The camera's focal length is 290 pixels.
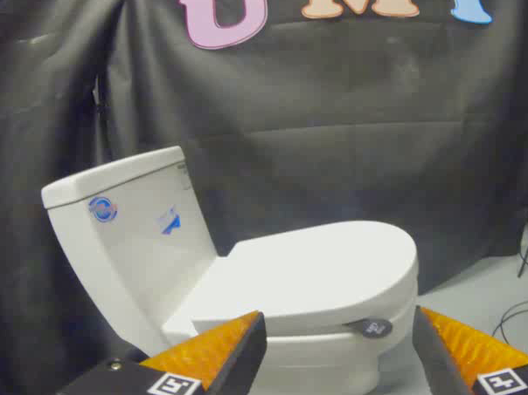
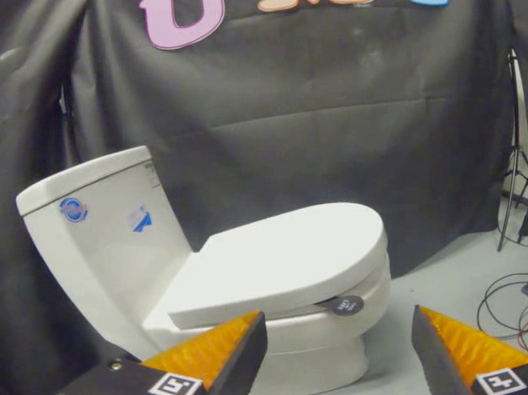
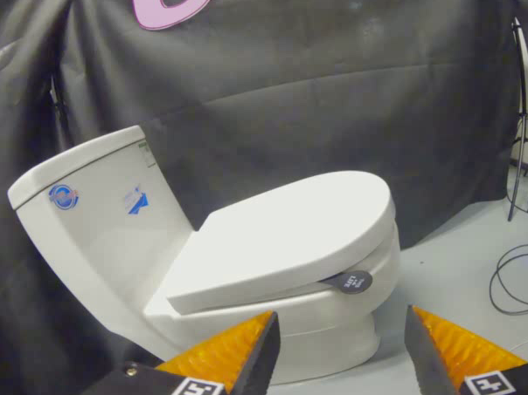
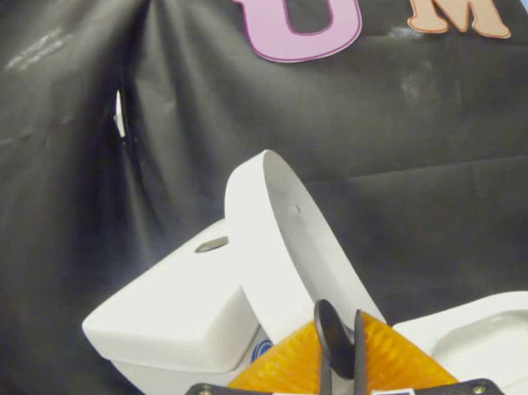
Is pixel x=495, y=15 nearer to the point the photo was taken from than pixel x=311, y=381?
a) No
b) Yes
a

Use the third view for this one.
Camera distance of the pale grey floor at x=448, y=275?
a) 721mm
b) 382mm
a

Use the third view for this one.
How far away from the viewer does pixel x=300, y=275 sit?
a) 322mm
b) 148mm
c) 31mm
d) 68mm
a

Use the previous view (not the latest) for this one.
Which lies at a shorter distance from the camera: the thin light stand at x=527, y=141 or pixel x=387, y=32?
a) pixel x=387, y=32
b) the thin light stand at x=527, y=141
a

